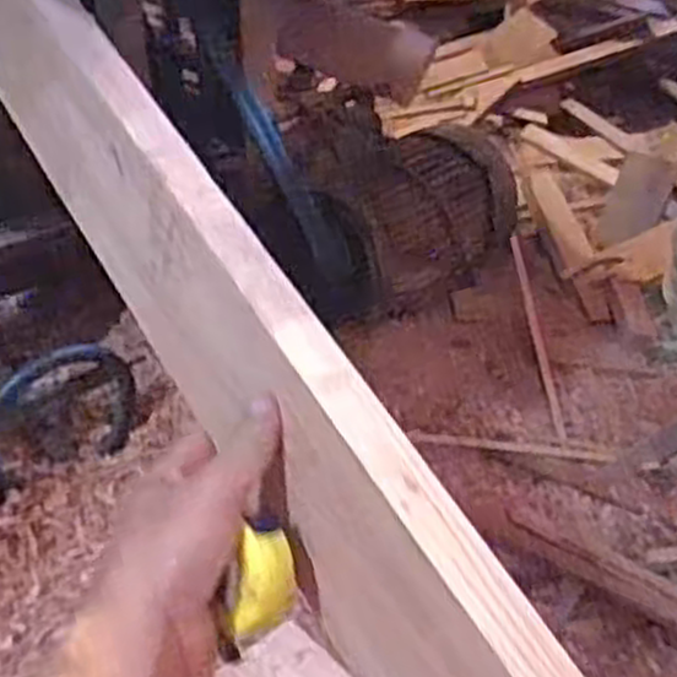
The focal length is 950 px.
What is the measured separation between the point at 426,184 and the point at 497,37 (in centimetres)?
87.8

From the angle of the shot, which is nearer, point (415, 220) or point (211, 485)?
point (211, 485)

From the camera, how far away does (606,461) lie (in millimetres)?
1166

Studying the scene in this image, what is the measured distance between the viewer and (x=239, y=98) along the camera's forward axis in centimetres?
122.7

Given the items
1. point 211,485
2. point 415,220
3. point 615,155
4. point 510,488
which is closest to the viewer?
point 211,485

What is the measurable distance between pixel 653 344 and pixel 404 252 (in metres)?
0.383

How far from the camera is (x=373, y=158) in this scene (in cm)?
132.9

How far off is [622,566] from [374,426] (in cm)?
75.4

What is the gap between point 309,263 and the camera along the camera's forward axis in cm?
131.5

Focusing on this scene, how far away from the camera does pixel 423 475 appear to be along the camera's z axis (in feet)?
1.368

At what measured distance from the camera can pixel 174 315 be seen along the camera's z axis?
549 mm

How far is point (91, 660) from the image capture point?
15.56 inches

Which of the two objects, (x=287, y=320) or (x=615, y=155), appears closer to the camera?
(x=287, y=320)

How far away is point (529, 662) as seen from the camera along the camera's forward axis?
0.357 meters

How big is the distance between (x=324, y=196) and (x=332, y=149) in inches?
2.69

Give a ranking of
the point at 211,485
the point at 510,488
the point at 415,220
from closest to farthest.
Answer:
1. the point at 211,485
2. the point at 510,488
3. the point at 415,220

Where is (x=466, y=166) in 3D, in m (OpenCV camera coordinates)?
(0.186, -0.249, 1.348)

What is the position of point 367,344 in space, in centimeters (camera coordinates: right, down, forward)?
(4.3, 0.7, 132.3)

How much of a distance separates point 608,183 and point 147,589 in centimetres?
138.1

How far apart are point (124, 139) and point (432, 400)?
0.789m

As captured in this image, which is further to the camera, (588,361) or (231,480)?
(588,361)

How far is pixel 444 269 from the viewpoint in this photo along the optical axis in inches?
53.17

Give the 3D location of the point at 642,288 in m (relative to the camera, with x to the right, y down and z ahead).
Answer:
(0.459, -0.075, 1.384)
